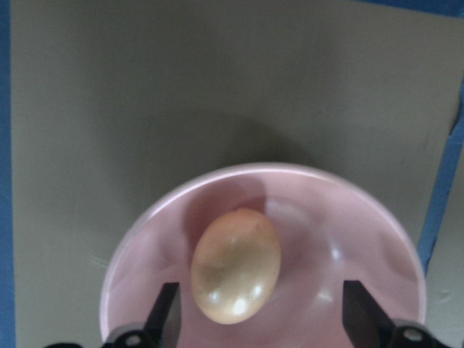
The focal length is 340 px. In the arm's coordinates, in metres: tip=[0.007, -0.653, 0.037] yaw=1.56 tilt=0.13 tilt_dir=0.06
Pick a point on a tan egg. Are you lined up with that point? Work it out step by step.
Tan egg: at (235, 264)
Spot straight below the gripper: (259, 295)
Gap right in the image ≈ -0.011 m
Gap up in the image ≈ 0.018 m
Image right, in the arm's axes = (cos(yaw), sin(yaw)) = (cos(1.56), sin(1.56)) = (0.011, 1.000)
Image up, in the arm's axes = (-sin(yaw), cos(yaw)) = (-1.000, 0.011)
Move = gap right * image right + gap up * image up = -0.011 * (0.011, 1.000) + 0.018 * (-1.000, 0.011) = (-0.018, -0.011) m
Target = tip + move = (0.007, -0.653) + (-0.018, -0.011) = (-0.011, -0.664) m
Length of the move = sqrt((-0.018)^2 + (-0.011)^2) = 0.021 m
Lined up (within 0.02 m)? 0.021 >= 0.02, so no
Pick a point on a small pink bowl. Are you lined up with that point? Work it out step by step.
Small pink bowl: at (349, 233)
Spot straight below the gripper: (259, 295)
Gap right in the image ≈ 0.043 m
Gap up in the image ≈ 0.028 m
Image right, in the arm's axes = (cos(yaw), sin(yaw)) = (cos(1.56), sin(1.56)) = (0.011, 1.000)
Image up, in the arm's axes = (-sin(yaw), cos(yaw)) = (-1.000, 0.011)
Move = gap right * image right + gap up * image up = 0.043 * (0.011, 1.000) + 0.028 * (-1.000, 0.011) = (-0.028, 0.043) m
Target = tip + move = (0.007, -0.653) + (-0.028, 0.043) = (-0.021, -0.610) m
Length of the move = sqrt((-0.028)^2 + 0.043^2) = 0.051 m
Lined up (within 0.02 m)? 0.051 >= 0.02, so no
